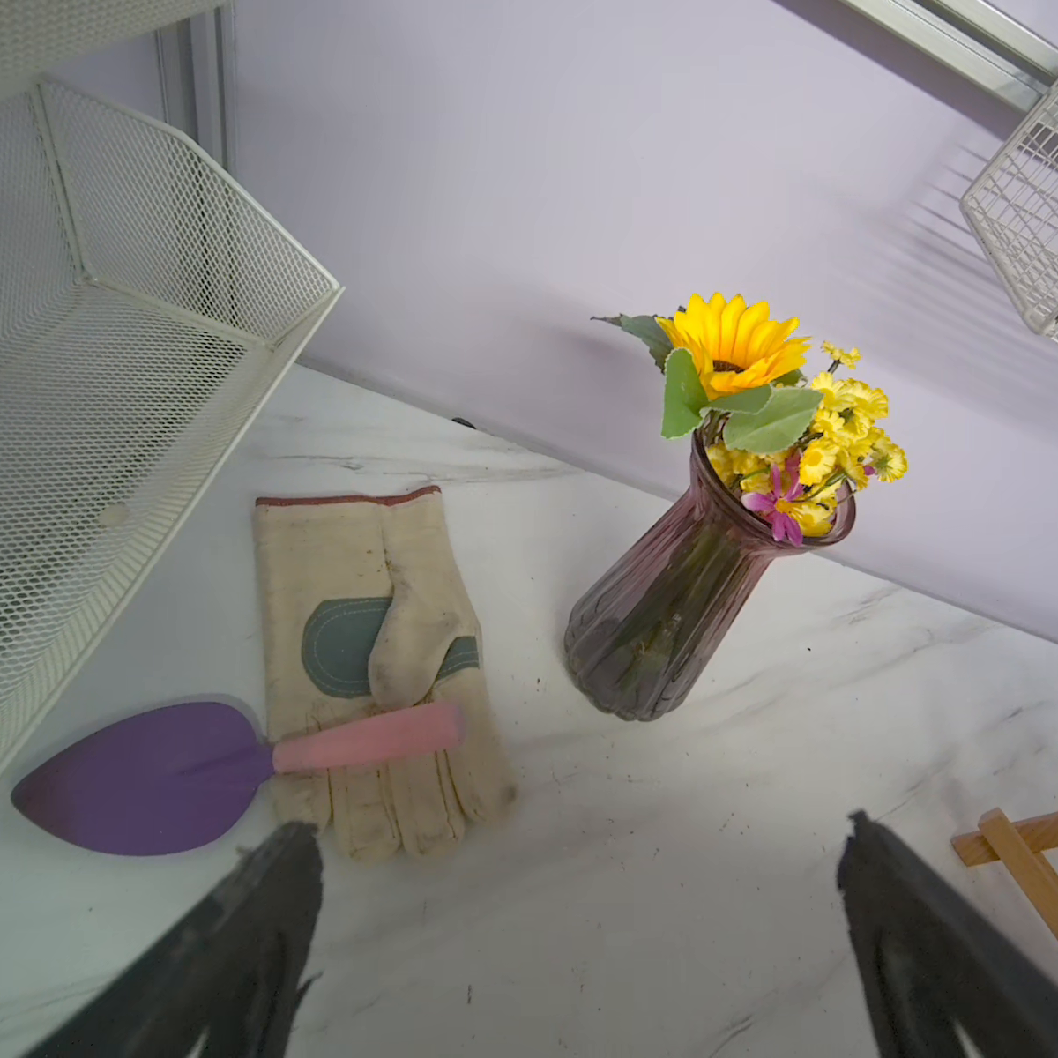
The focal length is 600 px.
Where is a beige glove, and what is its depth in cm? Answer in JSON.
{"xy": [368, 614], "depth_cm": 40.3}
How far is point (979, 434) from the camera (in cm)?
55.6
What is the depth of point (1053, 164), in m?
0.385
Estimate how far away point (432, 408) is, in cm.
59.0
